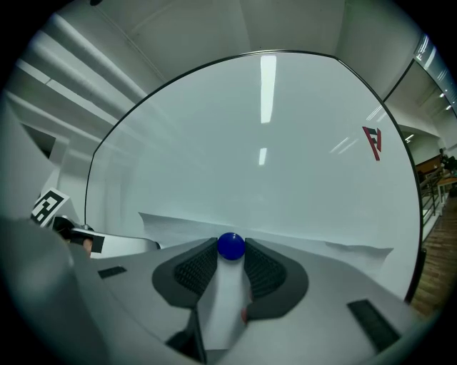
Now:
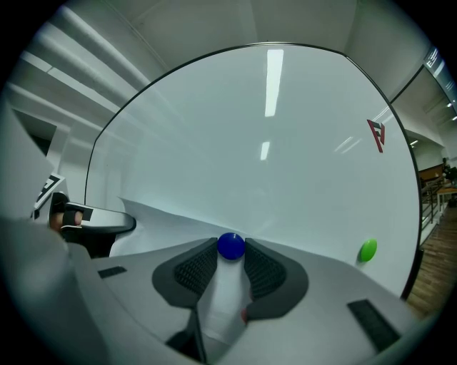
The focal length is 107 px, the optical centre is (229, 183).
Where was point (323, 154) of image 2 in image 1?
[320, 156]
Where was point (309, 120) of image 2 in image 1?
[304, 124]
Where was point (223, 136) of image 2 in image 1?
[221, 145]
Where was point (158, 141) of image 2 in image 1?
[157, 151]
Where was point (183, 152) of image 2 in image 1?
[183, 162]
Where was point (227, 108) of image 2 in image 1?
[223, 117]
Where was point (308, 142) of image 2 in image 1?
[304, 146]
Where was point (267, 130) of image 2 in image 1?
[264, 137]
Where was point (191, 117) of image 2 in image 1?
[188, 127]
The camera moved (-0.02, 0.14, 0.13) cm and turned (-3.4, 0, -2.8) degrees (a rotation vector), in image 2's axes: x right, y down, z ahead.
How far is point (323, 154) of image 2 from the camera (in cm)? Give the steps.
Match in image 1: (320, 156)
Lens distortion: too large to triangulate
Depth by eye ≈ 9.3 cm
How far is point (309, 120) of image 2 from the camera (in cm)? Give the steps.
Match in image 1: (304, 124)
Lens distortion: too large to triangulate
Depth by eye ≈ 10.2 cm
